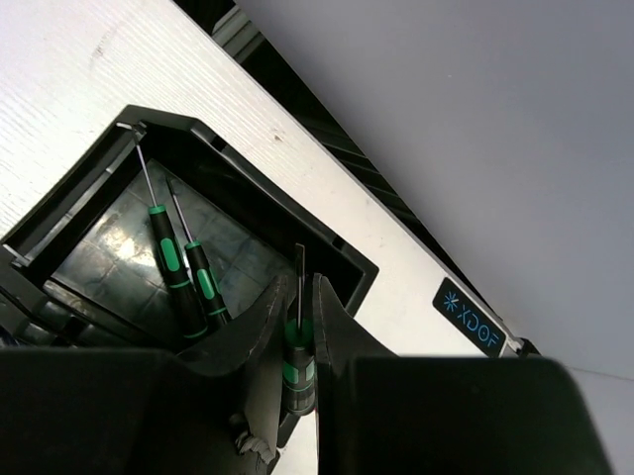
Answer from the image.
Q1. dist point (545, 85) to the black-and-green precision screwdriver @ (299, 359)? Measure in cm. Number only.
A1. 19.0

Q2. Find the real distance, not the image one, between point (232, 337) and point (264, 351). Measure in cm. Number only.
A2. 0.9

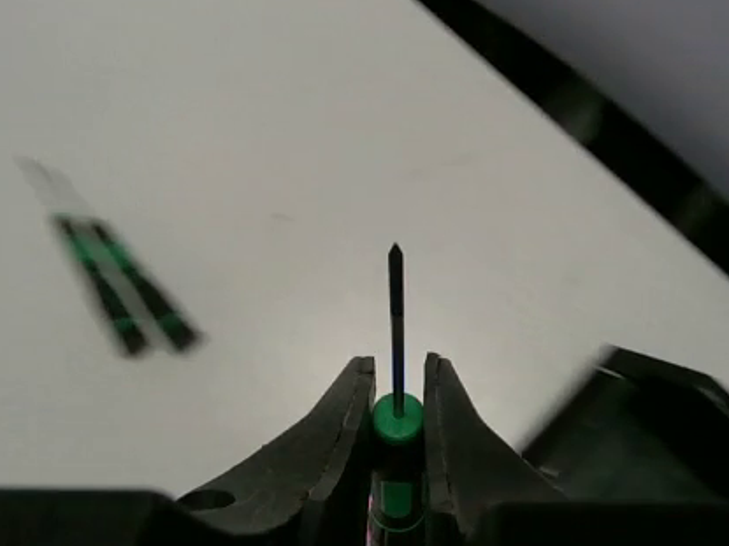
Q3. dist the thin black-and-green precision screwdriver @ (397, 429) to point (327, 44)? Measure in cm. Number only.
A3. 38.6

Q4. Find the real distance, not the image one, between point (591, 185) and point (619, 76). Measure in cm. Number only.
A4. 6.6

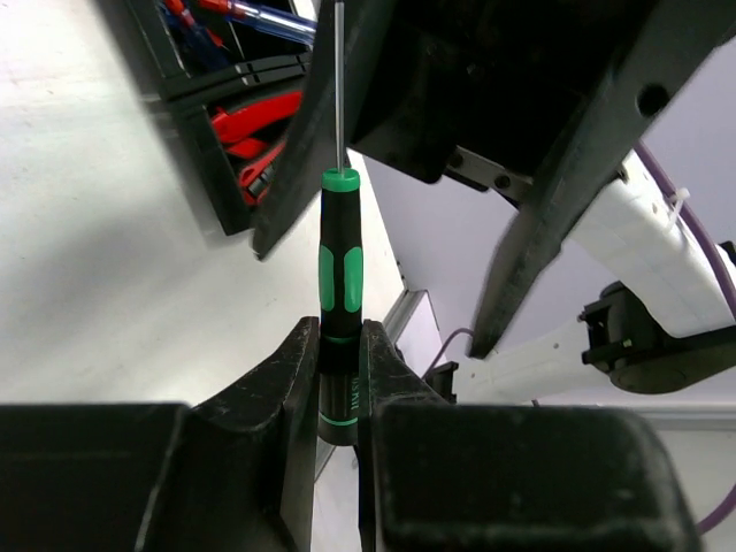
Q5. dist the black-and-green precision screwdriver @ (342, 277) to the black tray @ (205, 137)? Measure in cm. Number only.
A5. 30.6

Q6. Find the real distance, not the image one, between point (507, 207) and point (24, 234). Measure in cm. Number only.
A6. 67.5

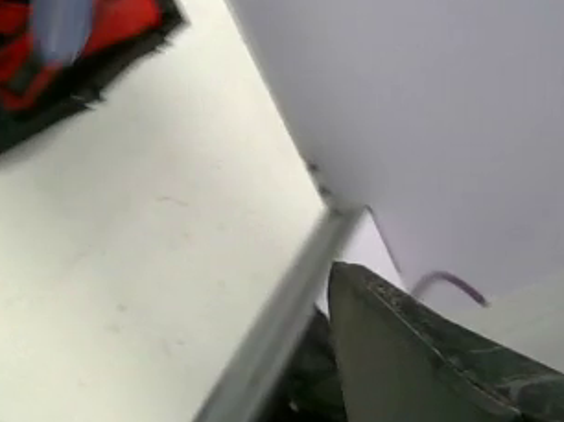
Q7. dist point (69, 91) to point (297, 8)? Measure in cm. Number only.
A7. 41.5

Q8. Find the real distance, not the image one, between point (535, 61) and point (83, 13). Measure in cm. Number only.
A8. 57.9

